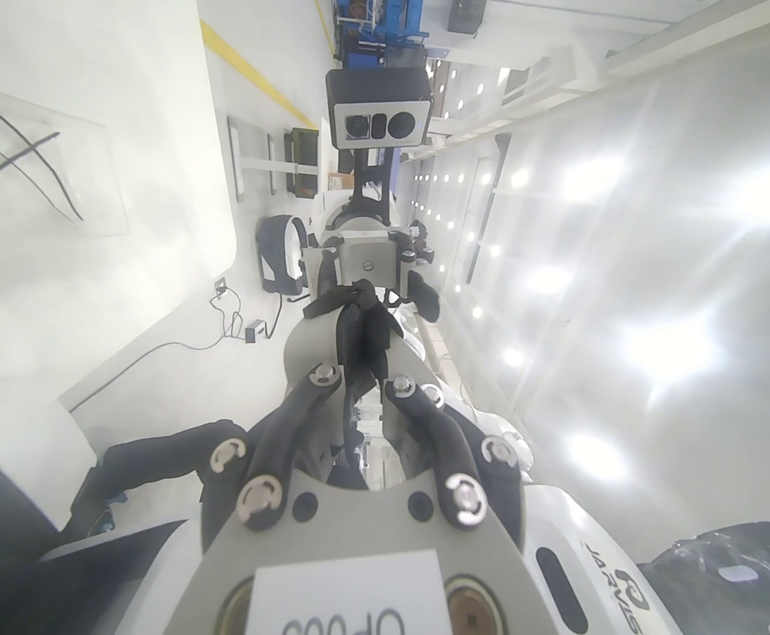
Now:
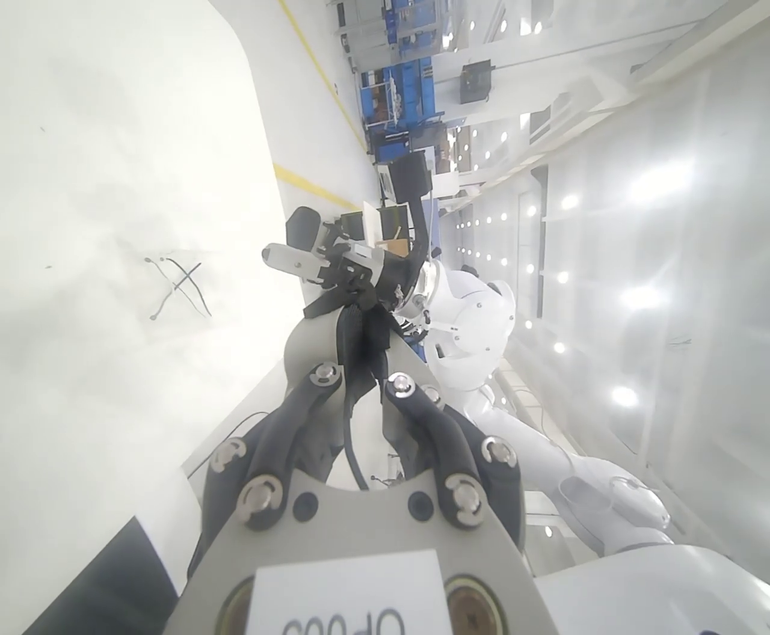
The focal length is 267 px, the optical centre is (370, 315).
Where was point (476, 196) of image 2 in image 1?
[440, 149]
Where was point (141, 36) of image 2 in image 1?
out of view
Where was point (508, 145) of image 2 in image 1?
[482, 100]
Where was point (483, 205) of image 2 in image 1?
[445, 161]
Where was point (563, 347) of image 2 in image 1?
[480, 312]
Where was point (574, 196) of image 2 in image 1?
[525, 173]
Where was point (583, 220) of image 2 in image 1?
[525, 200]
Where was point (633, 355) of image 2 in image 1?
[529, 326]
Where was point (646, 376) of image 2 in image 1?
[533, 344]
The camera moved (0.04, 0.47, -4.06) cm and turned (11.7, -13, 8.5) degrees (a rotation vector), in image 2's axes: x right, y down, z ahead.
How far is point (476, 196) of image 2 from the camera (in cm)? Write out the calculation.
Match in image 1: (440, 149)
Lens distortion: small
With the camera's turn undone = (440, 149) rotated by (-11.7, 13, -8.5) degrees = (477, 196)
Shift in x = 477 - 476 = 1 px, too small to triangulate
Estimated depth ≈ 659.9 cm
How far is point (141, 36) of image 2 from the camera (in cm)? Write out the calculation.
Match in image 1: out of view, so can't triangulate
Estimated depth ≈ 30.2 cm
